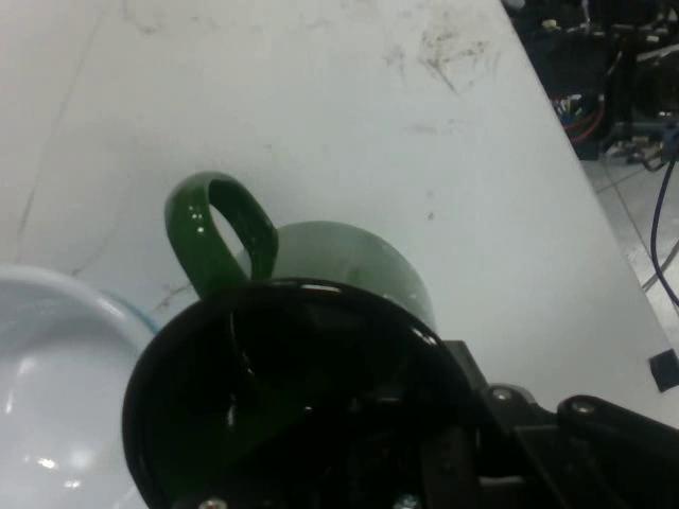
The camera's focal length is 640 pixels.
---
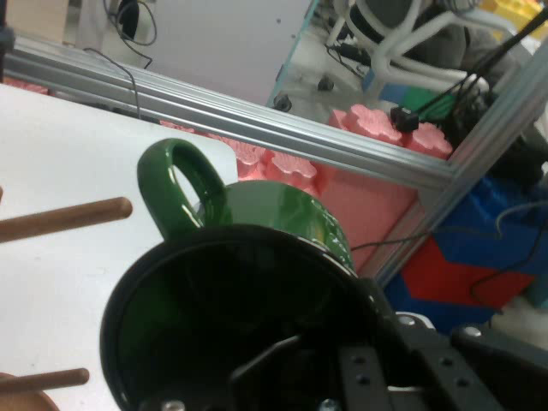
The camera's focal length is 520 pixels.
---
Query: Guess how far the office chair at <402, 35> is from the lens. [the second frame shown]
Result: 164.9 centimetres or so.
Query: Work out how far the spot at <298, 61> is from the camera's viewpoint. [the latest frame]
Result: Estimated at 255.6 centimetres.
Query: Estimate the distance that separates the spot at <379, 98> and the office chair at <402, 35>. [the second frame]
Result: roughly 71.9 centimetres
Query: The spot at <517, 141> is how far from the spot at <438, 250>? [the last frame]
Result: Roughly 32.1 centimetres in a straight line.
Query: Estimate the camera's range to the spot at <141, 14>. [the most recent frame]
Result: 133.5 centimetres or so.
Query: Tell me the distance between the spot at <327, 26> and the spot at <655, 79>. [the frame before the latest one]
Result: About 43.7 centimetres.
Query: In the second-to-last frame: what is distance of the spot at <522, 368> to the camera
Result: Estimated at 31.9 centimetres.
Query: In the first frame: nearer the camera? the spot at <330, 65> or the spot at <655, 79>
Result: Pretty sure it's the spot at <330, 65>.
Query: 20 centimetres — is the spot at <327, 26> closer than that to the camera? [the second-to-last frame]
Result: No.
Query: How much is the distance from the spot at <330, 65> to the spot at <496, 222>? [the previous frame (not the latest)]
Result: It comes to 11.2 centimetres.
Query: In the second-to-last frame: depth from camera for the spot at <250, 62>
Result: About 31.5 centimetres.
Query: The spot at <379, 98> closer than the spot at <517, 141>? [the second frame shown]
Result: No.
